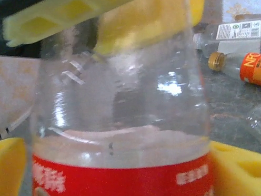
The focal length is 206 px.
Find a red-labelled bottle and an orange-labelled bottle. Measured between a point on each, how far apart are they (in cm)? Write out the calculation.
Red-labelled bottle: pixel (121, 103), depth: about 6.7 cm
Orange-labelled bottle: pixel (255, 67), depth: about 37.5 cm
Gap across the image: about 26.9 cm
Depth gap = 37.5 - 6.7 = 30.8 cm
Total distance = sqrt(gap across the image^2 + depth gap^2) = sqrt(26.9^2 + 30.8^2) = 40.9 cm
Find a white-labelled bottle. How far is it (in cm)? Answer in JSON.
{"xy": [237, 30], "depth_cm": 46.7}
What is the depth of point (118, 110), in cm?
6.6
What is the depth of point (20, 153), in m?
0.088
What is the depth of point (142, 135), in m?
0.062
